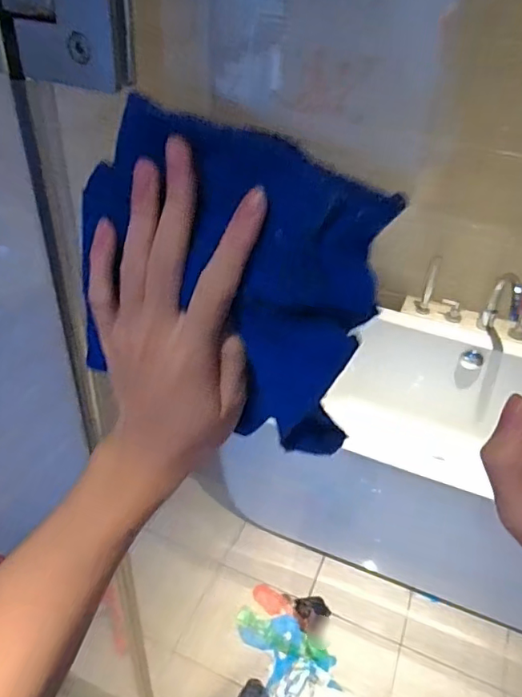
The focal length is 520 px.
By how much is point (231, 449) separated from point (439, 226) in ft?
3.427

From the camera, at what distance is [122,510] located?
0.960 ft

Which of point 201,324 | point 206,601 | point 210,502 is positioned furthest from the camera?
point 210,502

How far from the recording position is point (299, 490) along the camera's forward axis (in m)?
1.775

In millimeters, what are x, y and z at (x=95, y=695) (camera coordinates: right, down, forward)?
(-401, 843, 1263)

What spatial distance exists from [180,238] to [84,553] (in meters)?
0.182

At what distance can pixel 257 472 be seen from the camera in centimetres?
180.7

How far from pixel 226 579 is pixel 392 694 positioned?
1.785ft

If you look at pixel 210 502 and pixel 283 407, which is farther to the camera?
pixel 210 502

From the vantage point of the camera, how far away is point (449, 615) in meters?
1.577

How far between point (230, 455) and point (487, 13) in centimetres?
159.2

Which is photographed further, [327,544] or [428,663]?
[327,544]

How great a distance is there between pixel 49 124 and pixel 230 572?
5.143 feet

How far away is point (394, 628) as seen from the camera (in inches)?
60.19

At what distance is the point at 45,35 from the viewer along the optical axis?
0.231m

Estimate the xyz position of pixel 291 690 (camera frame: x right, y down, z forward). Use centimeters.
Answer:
(8.1, 90.2, 137.4)

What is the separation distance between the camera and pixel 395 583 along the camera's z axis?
1695 millimetres

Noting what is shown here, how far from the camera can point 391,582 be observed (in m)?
1.690

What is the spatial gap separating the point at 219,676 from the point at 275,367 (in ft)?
4.700

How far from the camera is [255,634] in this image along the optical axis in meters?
1.479

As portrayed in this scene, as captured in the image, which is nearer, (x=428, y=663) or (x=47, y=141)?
(x=47, y=141)

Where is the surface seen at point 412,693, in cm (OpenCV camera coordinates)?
(40.5, 91.9, 138.7)

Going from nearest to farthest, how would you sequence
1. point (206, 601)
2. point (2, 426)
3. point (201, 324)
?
point (201, 324), point (2, 426), point (206, 601)
